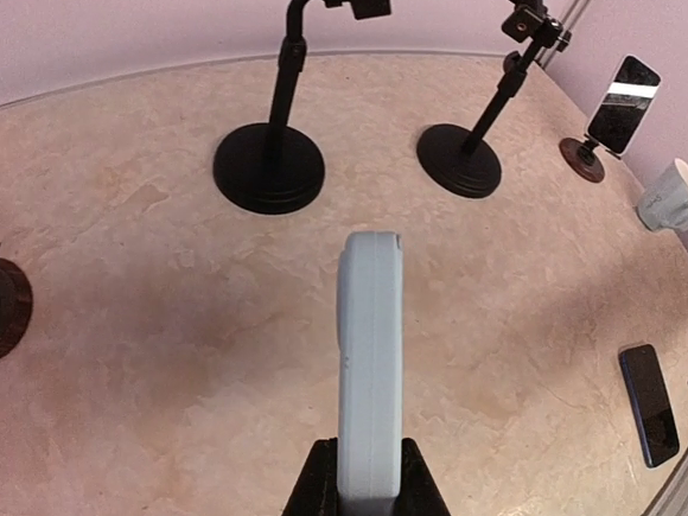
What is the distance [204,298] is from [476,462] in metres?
0.262

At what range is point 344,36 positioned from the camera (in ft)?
1.875

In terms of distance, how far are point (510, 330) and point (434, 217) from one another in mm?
142

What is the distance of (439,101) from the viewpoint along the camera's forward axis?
55.9 centimetres

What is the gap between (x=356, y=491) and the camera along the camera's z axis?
0.066 meters

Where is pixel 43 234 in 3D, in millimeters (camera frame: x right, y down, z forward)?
(-272, -20, 311)

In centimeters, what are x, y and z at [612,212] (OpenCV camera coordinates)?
(41.0, -6.7, 54.8)

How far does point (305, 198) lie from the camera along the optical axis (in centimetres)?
39.5

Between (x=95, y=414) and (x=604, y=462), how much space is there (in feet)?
1.511

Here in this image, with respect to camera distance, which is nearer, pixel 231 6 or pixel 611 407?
pixel 611 407

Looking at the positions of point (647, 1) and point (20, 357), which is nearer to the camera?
point (20, 357)

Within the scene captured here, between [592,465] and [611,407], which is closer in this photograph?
[592,465]

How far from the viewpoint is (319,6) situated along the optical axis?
506 millimetres

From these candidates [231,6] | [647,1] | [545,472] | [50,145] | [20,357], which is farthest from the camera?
[647,1]

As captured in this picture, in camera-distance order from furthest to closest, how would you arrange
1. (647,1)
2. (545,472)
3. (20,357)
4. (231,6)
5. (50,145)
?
(647,1)
(231,6)
(50,145)
(545,472)
(20,357)

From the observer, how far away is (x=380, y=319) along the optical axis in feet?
0.243

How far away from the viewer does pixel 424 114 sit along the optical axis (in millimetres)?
531

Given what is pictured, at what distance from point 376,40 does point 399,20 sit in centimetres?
5.0

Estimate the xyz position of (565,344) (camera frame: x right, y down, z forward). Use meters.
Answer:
(0.234, 0.093, 0.396)

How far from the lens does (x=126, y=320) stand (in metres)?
0.299

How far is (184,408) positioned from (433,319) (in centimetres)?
22.5

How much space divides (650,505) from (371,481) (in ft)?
1.554

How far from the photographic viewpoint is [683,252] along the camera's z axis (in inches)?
22.40
